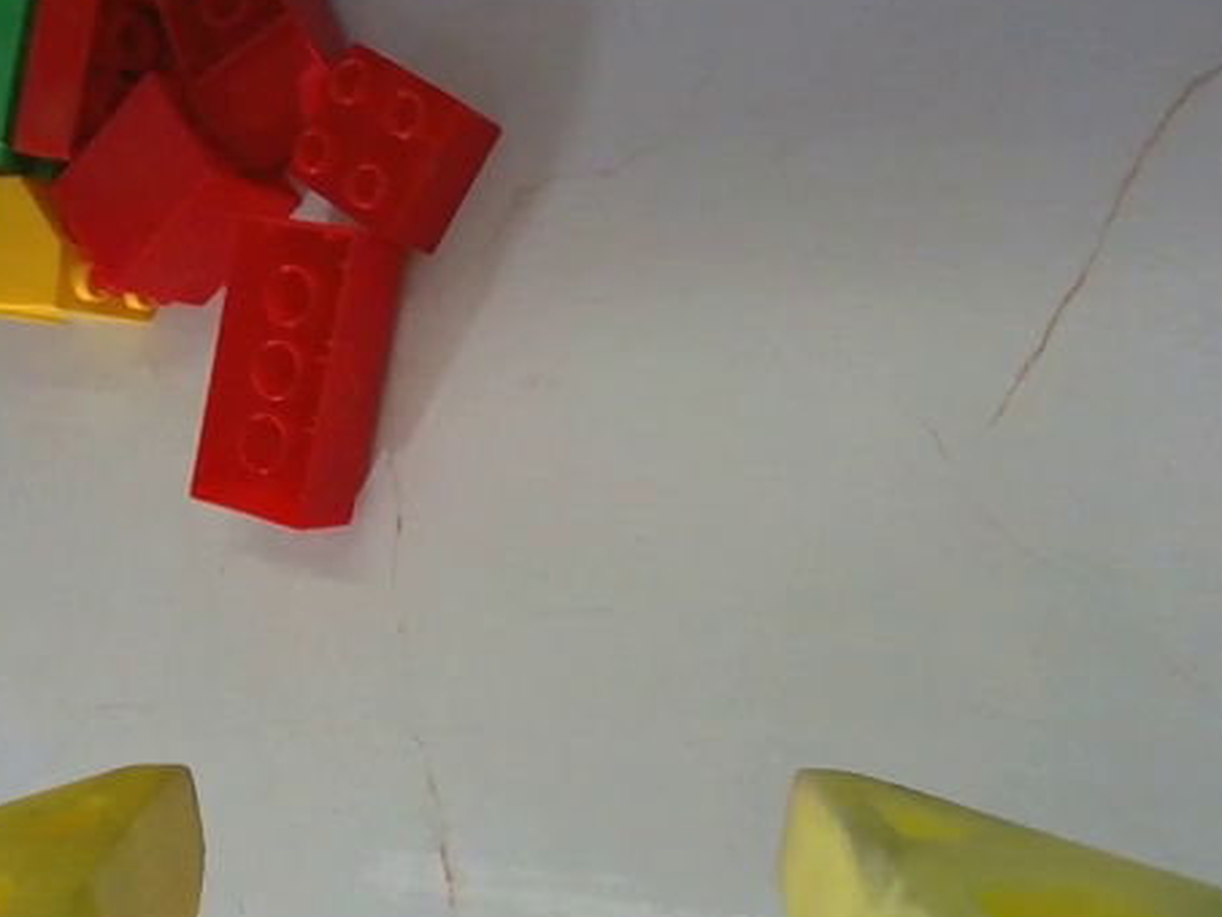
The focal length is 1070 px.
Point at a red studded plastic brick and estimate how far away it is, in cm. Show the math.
Position in the image: (312, 301)
Edge pixels: (272, 520), (326, 225)
Size in the image = sqrt((326 - 272)**2 + (520 - 225)**2) = 300 px
Actual size ~ 6.3 cm
Depth = focal length * actual size / size in the image = 1070 * 6.3 / 300 = 22.5 cm
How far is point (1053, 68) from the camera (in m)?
0.18
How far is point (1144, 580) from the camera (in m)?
0.17
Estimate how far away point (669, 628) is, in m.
0.21
